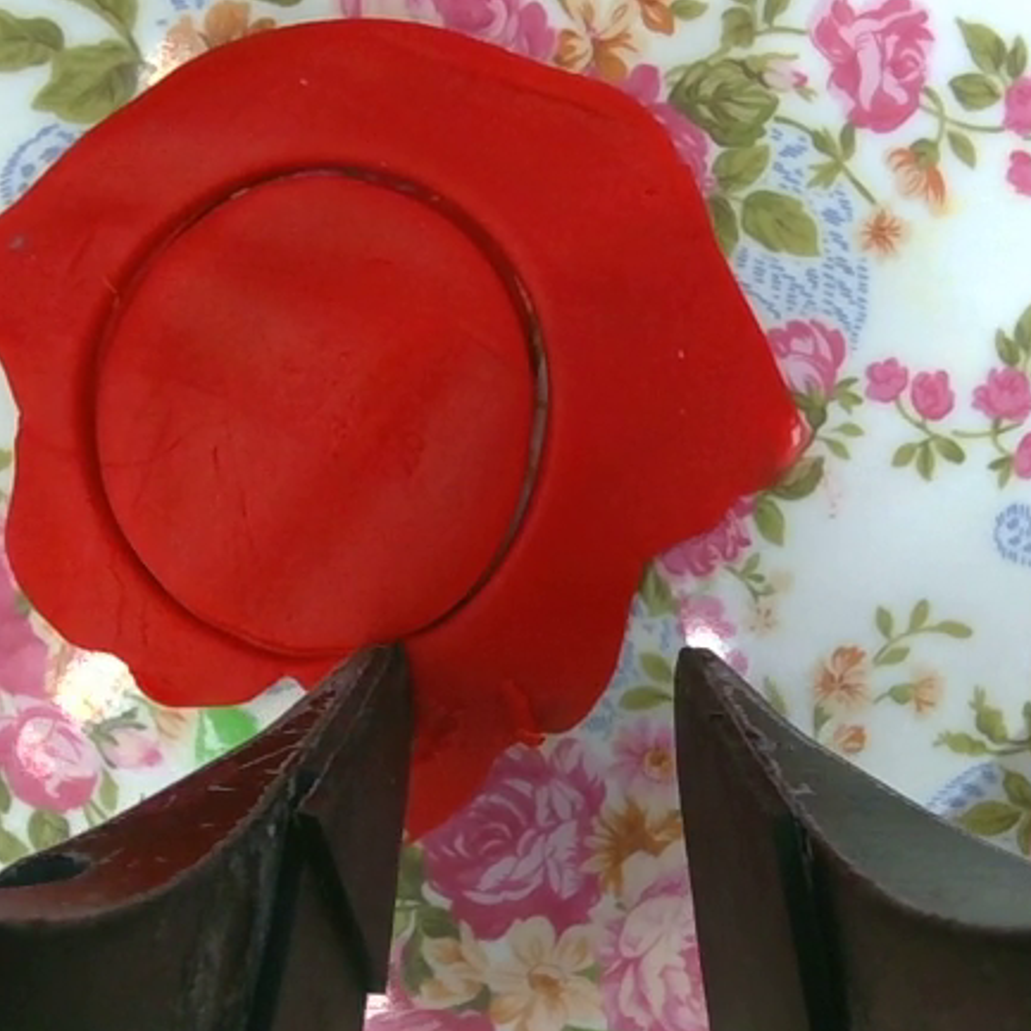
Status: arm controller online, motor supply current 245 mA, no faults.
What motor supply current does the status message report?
The motor supply current is reported as 245 mA.
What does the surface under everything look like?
White with a floral pattern
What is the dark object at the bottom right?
A gripper finger
Determine whether the object near [317, 413] is narrower than 8 cm. Return JSON.
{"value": false}
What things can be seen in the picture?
A flat red dough-like sheet, two dark gripper fingers, a bit of something green, a floral surface
Would the red dough sheet near [639, 358] go between two walls 26 cm apart? Return JSON.
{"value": true}
